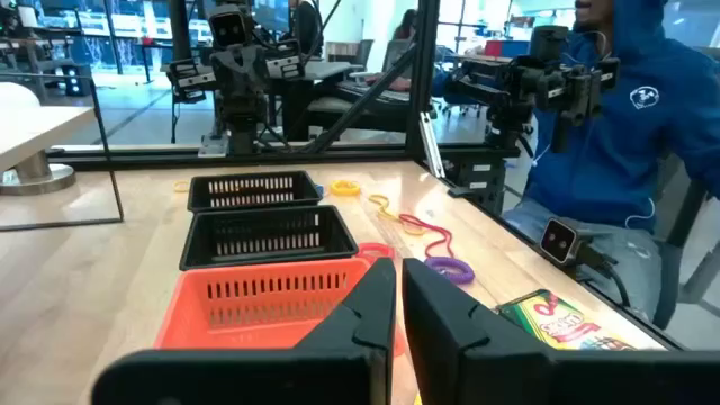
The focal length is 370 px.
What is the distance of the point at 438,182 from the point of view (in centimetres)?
68.8

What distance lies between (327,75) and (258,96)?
50.3 centimetres

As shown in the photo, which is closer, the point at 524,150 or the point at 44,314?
the point at 44,314

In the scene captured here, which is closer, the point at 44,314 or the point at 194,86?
the point at 44,314

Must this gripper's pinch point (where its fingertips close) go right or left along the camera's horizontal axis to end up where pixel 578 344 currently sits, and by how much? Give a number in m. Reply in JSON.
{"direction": "right", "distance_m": 0.168}

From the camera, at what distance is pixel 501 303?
0.365m

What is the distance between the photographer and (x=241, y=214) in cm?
39.9

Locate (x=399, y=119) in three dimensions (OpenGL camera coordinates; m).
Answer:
(0.099, 0.231, -0.973)

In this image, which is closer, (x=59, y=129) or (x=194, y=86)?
(x=59, y=129)

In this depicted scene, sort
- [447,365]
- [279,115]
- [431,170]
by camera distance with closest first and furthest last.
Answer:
[447,365]
[431,170]
[279,115]

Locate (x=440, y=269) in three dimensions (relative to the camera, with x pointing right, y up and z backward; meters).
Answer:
(0.087, -0.071, -0.409)

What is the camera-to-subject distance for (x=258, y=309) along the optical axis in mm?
309

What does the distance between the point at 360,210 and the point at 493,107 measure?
1.548 ft

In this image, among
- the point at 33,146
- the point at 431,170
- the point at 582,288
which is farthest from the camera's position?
the point at 431,170

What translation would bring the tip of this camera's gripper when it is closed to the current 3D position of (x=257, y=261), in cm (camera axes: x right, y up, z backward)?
(-10.9, -3.3, -23.2)

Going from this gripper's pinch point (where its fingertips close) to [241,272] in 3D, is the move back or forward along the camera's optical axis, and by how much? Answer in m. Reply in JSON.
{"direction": "forward", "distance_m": 0.184}

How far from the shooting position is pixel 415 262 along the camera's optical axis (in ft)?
0.336

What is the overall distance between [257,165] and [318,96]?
0.476m

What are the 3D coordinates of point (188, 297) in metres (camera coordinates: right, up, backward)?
(-0.132, -0.069, -0.276)

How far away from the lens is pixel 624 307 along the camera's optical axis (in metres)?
0.369

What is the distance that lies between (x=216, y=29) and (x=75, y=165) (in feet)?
1.205

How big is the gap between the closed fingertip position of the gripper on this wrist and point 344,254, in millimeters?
222

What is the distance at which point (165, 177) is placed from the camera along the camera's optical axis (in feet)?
2.072

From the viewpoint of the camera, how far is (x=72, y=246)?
0.415 m

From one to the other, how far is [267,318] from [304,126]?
80.6cm

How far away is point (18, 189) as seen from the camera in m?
0.529

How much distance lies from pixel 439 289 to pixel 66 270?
439mm
